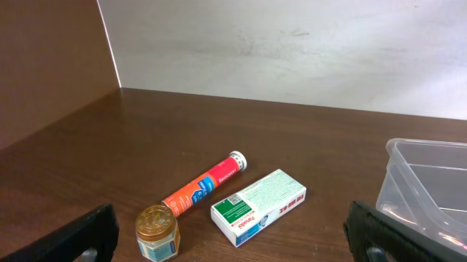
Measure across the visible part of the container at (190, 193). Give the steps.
Actual span ≈ 2.6 cm
Opposite edges: (200, 175), (211, 191)
Span in pixels = √((211 − 200)² + (191 − 175)²) = 19 px
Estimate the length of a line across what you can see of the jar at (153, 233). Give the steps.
Actual span ≈ 4.0 cm
Opposite edges: (137, 237), (178, 229)
Span in pixels = √((178 − 137)² + (237 − 229)²) = 42 px
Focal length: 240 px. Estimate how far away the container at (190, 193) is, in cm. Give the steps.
Depth = focal length × actual span ÷ span in pixels = 240 × 2.6 ÷ 19 = 32.8 cm
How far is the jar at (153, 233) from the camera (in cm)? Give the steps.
Depth = focal length × actual span ÷ span in pixels = 240 × 4.0 ÷ 42 = 22.9 cm
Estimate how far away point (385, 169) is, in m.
0.382
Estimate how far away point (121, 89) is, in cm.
73.6
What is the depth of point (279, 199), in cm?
29.5
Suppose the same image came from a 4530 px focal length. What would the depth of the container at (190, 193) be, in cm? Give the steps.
Depth = focal length × actual span ÷ span in pixels = 4530 × 2.6 ÷ 19 = 619.9 cm
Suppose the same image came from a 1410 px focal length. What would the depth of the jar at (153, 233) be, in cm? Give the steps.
Depth = focal length × actual span ÷ span in pixels = 1410 × 4.0 ÷ 42 = 134.3 cm
